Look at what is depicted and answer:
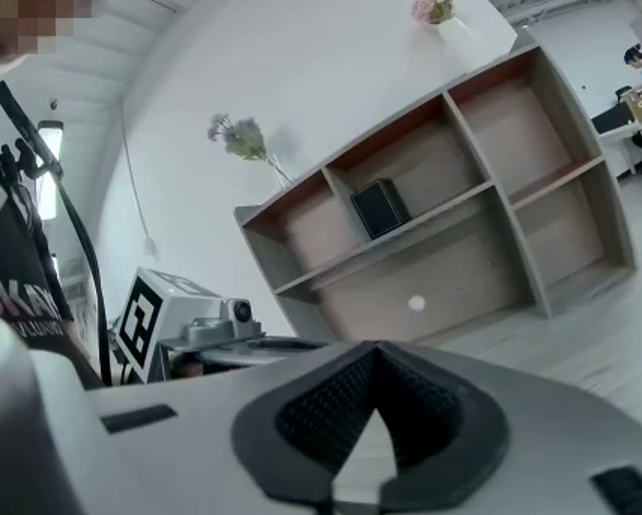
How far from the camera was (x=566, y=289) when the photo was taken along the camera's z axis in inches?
12.12

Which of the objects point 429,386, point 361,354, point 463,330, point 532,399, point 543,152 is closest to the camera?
point 532,399

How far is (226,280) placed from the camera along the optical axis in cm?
83.2

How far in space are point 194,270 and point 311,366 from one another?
3.169ft

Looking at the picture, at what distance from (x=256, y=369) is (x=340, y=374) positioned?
31 millimetres

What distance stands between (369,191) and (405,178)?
0.342 ft

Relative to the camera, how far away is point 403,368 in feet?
0.28

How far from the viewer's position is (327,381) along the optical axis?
0.08m

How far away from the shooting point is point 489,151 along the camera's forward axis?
1.159 ft

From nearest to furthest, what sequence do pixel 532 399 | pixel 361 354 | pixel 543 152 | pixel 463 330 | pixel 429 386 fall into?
pixel 532 399, pixel 429 386, pixel 361 354, pixel 543 152, pixel 463 330

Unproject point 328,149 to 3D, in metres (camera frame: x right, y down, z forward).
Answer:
(0.011, -0.271, 0.545)

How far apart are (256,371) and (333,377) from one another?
0.090ft

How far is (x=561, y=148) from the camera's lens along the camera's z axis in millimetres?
274

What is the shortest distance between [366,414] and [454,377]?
5.3 cm

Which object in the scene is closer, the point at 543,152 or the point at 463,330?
the point at 543,152

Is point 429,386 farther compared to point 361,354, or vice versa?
point 361,354

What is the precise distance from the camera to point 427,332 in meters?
0.52

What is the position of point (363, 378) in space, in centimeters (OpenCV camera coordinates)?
(1.7, 5.5, 9.6)

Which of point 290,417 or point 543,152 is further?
point 543,152

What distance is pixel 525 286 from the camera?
388 mm

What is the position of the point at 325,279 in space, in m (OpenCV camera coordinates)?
(0.010, 0.054, 0.571)

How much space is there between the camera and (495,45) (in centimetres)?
29.6

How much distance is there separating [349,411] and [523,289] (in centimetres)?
53.9
